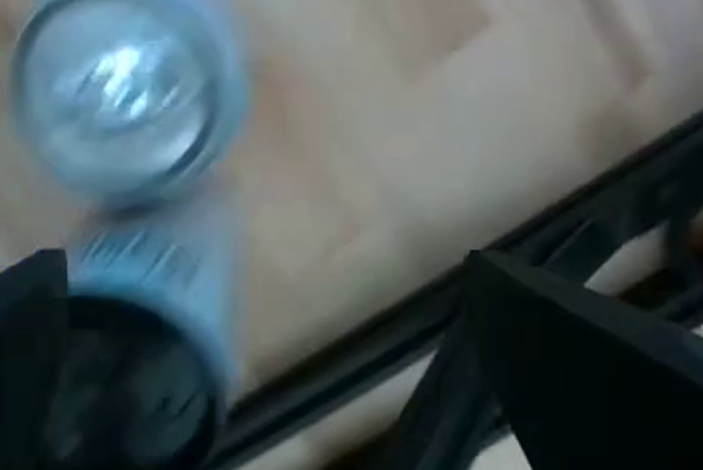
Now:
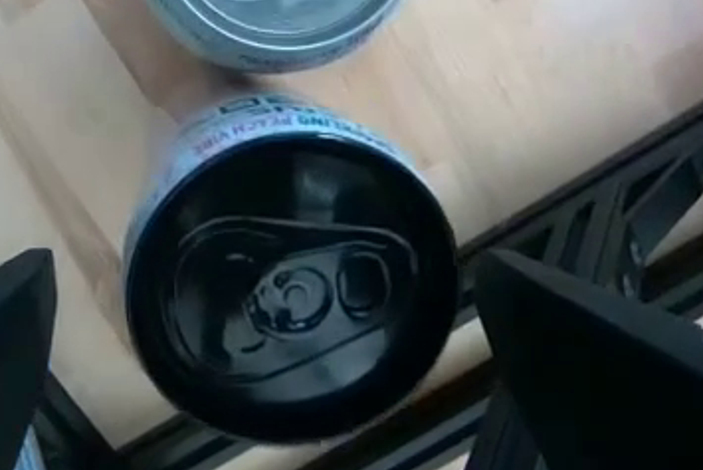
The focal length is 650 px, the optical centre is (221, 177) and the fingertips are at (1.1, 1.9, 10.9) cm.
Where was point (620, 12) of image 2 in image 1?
[532, 82]
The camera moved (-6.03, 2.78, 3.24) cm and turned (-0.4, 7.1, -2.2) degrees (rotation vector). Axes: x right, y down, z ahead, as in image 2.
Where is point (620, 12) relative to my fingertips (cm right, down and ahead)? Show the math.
In image 1: (532, 82)
Lens distortion: small
Corrected for the turn = (532, 82) rotated by (0.4, -7.1, 2.2) degrees = (442, 92)
Disparity in x = 442 - 620 = -178 px
Pixels from centre = 442 - 221 = 221 px
Depth = (focal length · move right - pixels from centre · move ahead) / disparity = (650 · (-6.03) - 221 · 3.24) / (-178) = (-3919.5 - 716.04) / (-178) = -4635.54 / (-178) = 26.0 cm
Right of the camera ≈ 16.2 cm
Down from the camera ≈ -6.7 cm
From the fingertips = (right, down, depth) - fingertips = (16.2, -6.7, 26.0) - (1.1, 1.9, 10.9) = (15.1, -8.6, 15.1) cm
If I closed now, would that point be between the fingertips? no
